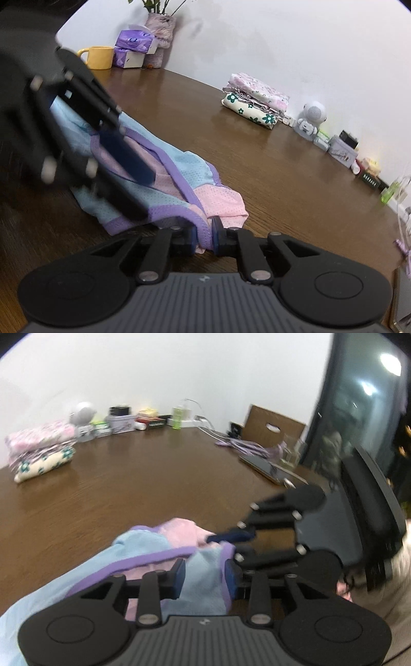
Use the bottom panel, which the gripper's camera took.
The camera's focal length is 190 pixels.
Question: The soft shirt seen at <164, 553>: less than 9 cm from camera?
A) Yes
B) No
Answer: B

Question: What's the z-distance of pixel <265, 515> from the camera?
A) 20.2 cm
B) 38.2 cm
Answer: A

Question: Compute the depth of the brown wooden table seen at <128, 476> in camera coordinates.
A) 35.0 cm
B) 55.8 cm
Answer: A

Question: Estimate depth: pixel <319, 571>.
A) 23.8 cm
B) 13.7 cm
Answer: B

Question: How far from the camera would you say pixel <85, 396> is?
A) 46.1 cm
B) 74.5 cm
Answer: A

Question: Pixel <91, 527> is how far from the camera?
A) 12.1 cm
B) 3.6 cm
C) 6.6 cm
D) 22.4 cm
Answer: D

Question: Which lies at the greater depth: pixel <287, 557> or pixel <249, 383>?
A) pixel <249, 383>
B) pixel <287, 557>
Answer: A

Question: What's the camera's distance to pixel <326, 581>?
A) 24.8 cm
B) 47.7 cm
C) 12.9 cm
Answer: C

